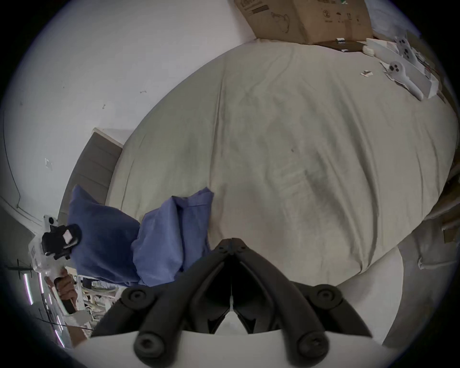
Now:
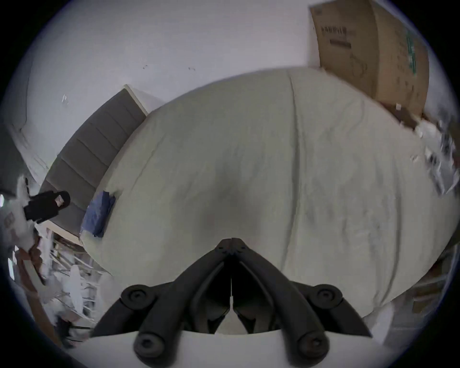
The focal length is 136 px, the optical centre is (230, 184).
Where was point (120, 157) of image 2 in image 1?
[110, 191]
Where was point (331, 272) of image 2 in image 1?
[263, 230]
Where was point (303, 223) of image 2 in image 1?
[222, 186]
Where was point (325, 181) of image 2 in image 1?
[242, 138]
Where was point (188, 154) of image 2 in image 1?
[147, 167]
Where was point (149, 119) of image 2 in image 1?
[124, 150]
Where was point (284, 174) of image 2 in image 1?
[205, 150]
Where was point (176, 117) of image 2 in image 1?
[140, 140]
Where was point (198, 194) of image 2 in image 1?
[154, 194]
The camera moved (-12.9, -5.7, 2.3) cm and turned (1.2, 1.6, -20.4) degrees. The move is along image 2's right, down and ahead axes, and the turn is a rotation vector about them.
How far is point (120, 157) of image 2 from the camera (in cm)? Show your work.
Match in image 1: (110, 191)
Lens distortion: too large to triangulate
Estimated depth ≈ 63.4 cm
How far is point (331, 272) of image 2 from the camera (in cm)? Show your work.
Match in image 1: (263, 230)
Lens distortion: too large to triangulate
Estimated depth ≈ 12.8 cm
